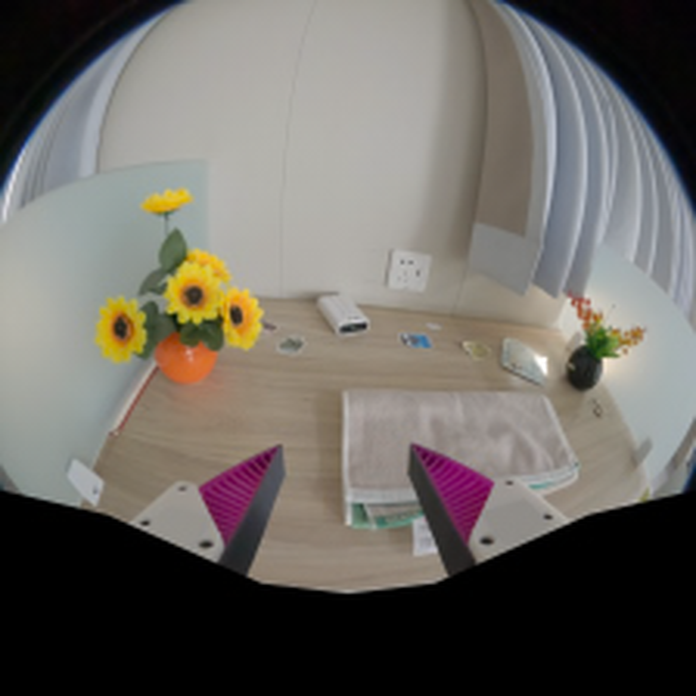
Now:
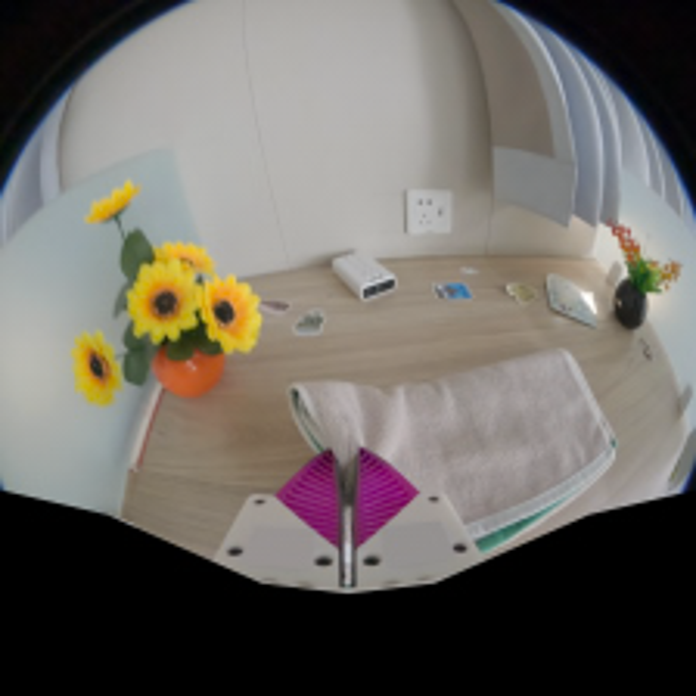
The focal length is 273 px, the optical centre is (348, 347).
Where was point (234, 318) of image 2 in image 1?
[242, 322]
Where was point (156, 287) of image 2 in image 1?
[191, 281]
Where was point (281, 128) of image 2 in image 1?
[303, 173]
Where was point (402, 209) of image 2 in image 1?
[386, 265]
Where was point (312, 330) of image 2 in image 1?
[292, 351]
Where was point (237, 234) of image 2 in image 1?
[243, 256]
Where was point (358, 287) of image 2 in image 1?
[336, 323]
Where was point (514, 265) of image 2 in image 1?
[475, 327]
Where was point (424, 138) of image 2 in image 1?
[418, 206]
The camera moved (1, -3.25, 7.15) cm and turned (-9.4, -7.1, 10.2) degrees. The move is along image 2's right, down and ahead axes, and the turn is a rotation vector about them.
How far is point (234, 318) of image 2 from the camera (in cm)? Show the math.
Same point in image 1: (242, 322)
Lens distortion: too large to triangulate
Depth ≈ 22.9 cm
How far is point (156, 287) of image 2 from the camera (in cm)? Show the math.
Same point in image 1: (191, 281)
Lens distortion: too large to triangulate
Depth ≈ 17.5 cm
